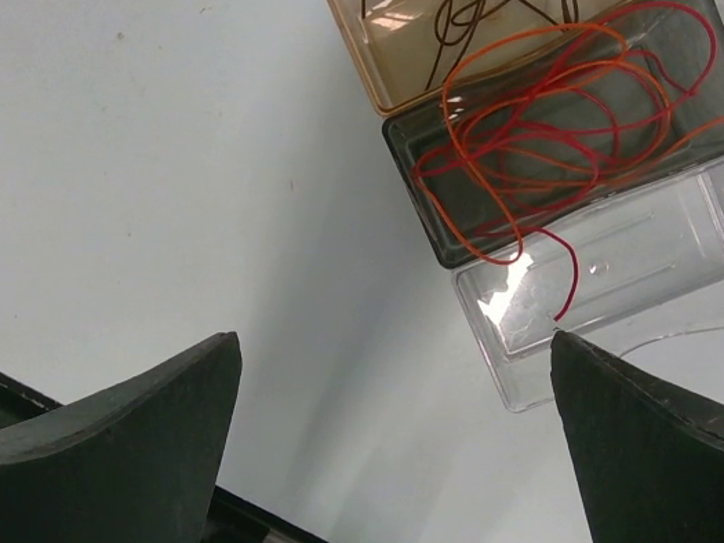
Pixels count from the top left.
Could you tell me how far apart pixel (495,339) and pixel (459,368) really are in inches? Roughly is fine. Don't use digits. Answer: One inch
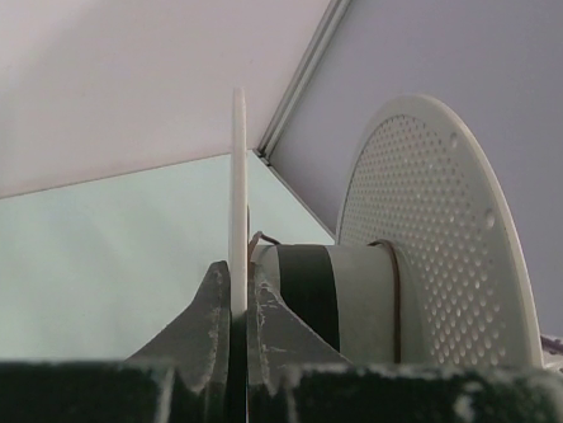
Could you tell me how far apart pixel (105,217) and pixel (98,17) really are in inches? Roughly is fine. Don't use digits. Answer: Twelve inches
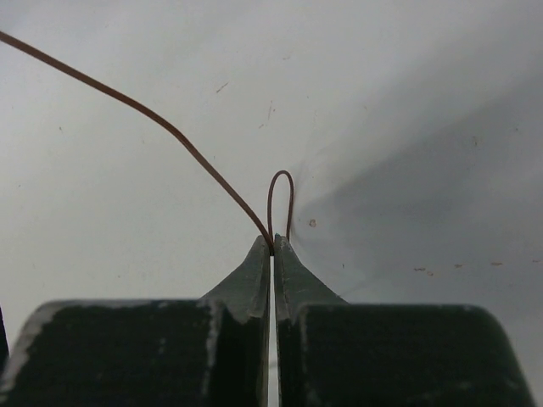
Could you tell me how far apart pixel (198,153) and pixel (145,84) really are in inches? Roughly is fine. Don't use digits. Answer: Three inches
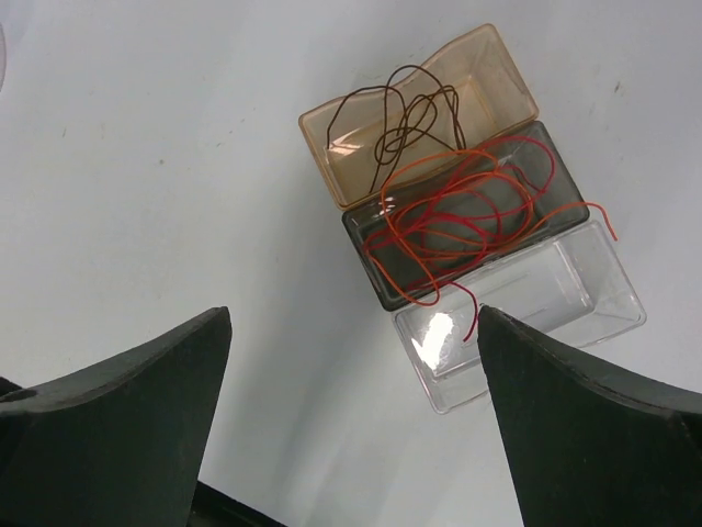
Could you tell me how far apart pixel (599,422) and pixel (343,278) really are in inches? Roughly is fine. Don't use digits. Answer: Twelve inches
